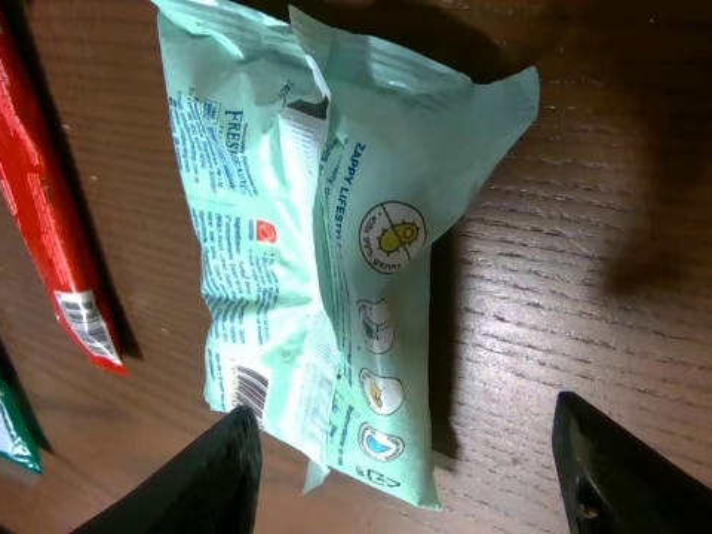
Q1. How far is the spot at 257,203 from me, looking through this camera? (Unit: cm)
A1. 10.7 cm

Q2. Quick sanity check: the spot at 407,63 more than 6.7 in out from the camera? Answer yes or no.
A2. No

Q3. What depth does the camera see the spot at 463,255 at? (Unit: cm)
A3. 11.6 cm

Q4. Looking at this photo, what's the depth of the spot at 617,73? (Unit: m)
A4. 0.086 m

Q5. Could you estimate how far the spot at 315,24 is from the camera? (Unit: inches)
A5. 3.6 in

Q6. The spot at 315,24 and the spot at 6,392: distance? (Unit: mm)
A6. 258 mm

